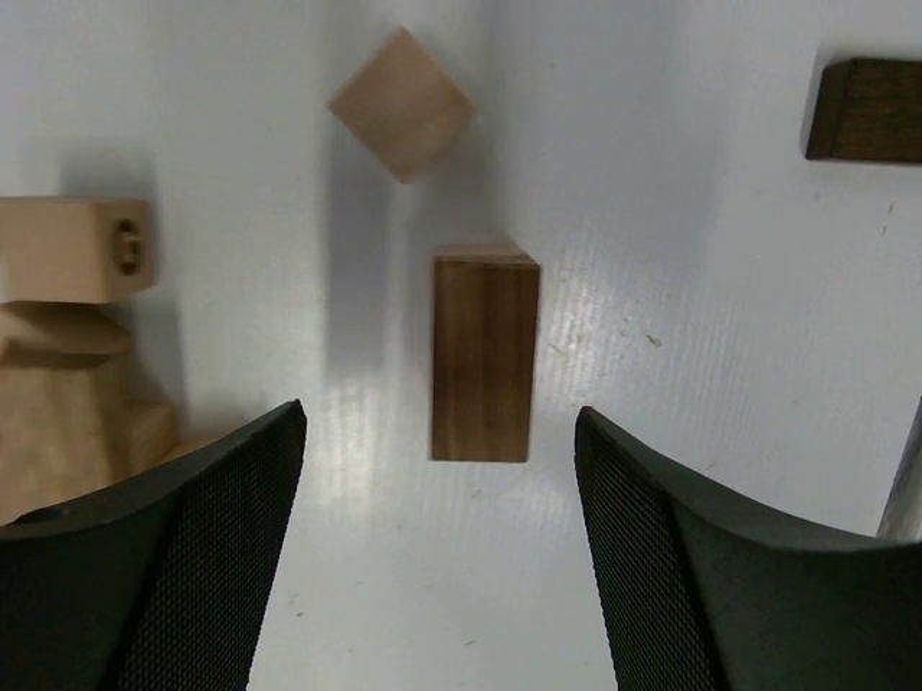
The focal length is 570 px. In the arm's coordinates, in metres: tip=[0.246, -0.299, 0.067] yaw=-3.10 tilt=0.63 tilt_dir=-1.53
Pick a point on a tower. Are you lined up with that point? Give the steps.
Tower: pixel (64, 346)
Going straight down, the gripper lands at: (438, 398)
Offset right in the image ~ -0.117 m
Offset up in the image ~ 0.011 m
Image right, in the arm's axes = (cos(yaw), sin(yaw)) = (cos(-3.10), sin(-3.10)) = (-0.999, -0.042)
Image up, in the arm's axes = (-sin(yaw), cos(yaw)) = (0.042, -0.999)
Move = offset right * image right + offset up * image up = -0.117 * (-0.999, -0.042) + 0.011 * (0.042, -0.999) = (0.117, -0.006) m
Goal = tip + move = (0.246, -0.299) + (0.117, -0.006) = (0.363, -0.305) m
Distance to move = sqrt(0.117**2 + (-0.006)**2) = 0.117 m
Lined up (within 0.02 m)? 0.117 >= 0.02, so no
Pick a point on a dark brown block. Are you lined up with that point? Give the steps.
Dark brown block: pixel (486, 356)
Going straight down, the gripper lands at: (438, 398)
Offset right in the image ~ 0.013 m
Offset up in the image ~ 0.012 m
Image right, in the arm's axes = (cos(yaw), sin(yaw)) = (cos(-3.10), sin(-3.10)) = (-0.999, -0.042)
Image up, in the arm's axes = (-sin(yaw), cos(yaw)) = (0.042, -0.999)
Move = offset right * image right + offset up * image up = 0.013 * (-0.999, -0.042) + 0.012 * (0.042, -0.999) = (-0.012, -0.013) m
Goal = tip + move = (0.246, -0.299) + (-0.012, -0.013) = (0.234, -0.312) m
Distance to move = sqrt((-0.012)**2 + (-0.013)**2) = 0.018 m
Lined up (within 0.02 m)? 0.018 < 0.02, so yes
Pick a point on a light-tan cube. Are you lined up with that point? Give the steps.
Light-tan cube: pixel (404, 104)
Going straight down, the gripper lands at: (438, 398)
Offset right in the image ~ -0.011 m
Offset up in the image ~ 0.081 m
Image right, in the arm's axes = (cos(yaw), sin(yaw)) = (cos(-3.10), sin(-3.10)) = (-0.999, -0.042)
Image up, in the arm's axes = (-sin(yaw), cos(yaw)) = (0.042, -0.999)
Move = offset right * image right + offset up * image up = -0.011 * (-0.999, -0.042) + 0.081 * (0.042, -0.999) = (0.014, -0.080) m
Goal = tip + move = (0.246, -0.299) + (0.014, -0.080) = (0.260, -0.379) m
Distance to move = sqrt(0.014**2 + (-0.080)**2) = 0.081 m
Lined up (within 0.02 m)? 0.081 >= 0.02, so no
